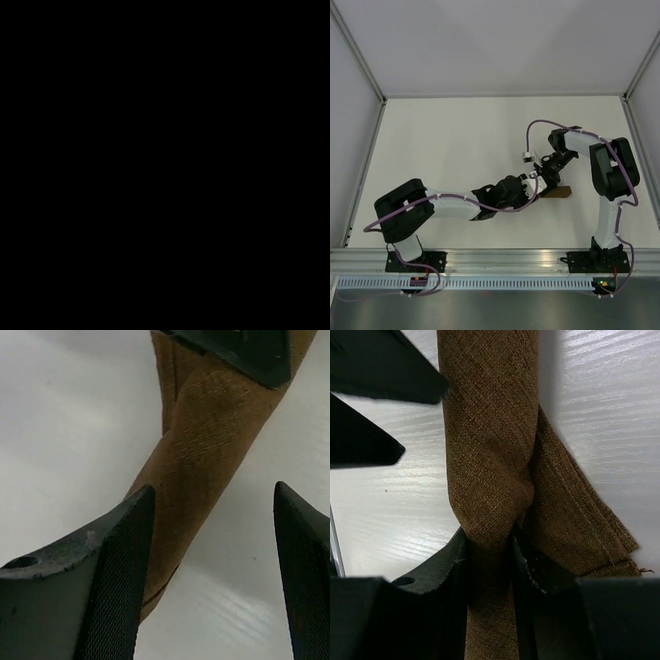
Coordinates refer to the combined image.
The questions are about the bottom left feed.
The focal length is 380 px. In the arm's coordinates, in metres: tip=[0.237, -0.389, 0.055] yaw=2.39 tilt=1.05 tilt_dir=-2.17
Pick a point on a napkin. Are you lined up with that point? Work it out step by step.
Napkin: pixel (210, 433)
Going straight down, the gripper lands at: (236, 493)
Offset right in the picture ~ -0.005 m
Offset up in the picture ~ 0.026 m
Picture right, in the arm's axes = (cos(yaw), sin(yaw)) = (cos(2.39), sin(2.39)) = (-0.731, 0.683)
Picture up, in the arm's axes = (-sin(yaw), cos(yaw)) = (-0.683, -0.731)
Move = offset right * picture right + offset up * picture up = -0.005 * (-0.731, 0.683) + 0.026 * (-0.683, -0.731) = (-0.014, -0.022) m
Goal = tip + move = (0.237, -0.389) + (-0.014, -0.022) = (0.223, -0.411) m
Length of the move = sqrt((-0.014)**2 + (-0.022)**2) = 0.026 m
Lined up (within 0.02 m)? 0.026 >= 0.02, so no
